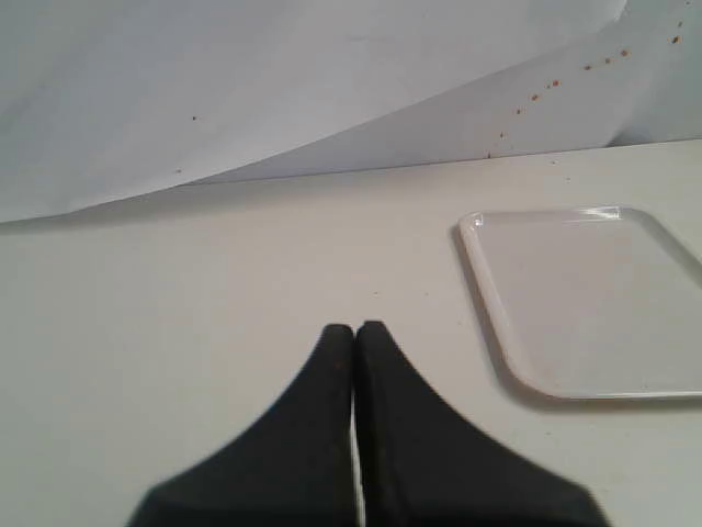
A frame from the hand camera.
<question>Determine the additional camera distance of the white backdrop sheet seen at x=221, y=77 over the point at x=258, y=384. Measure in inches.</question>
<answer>5.7 inches</answer>
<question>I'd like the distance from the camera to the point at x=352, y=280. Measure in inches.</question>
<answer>18.4 inches</answer>
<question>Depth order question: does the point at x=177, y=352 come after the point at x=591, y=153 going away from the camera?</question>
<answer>nope</answer>
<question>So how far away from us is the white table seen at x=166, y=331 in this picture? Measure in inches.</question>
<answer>16.8 inches</answer>
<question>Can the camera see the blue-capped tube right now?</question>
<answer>nope</answer>
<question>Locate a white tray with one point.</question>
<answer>x=592, y=298</answer>
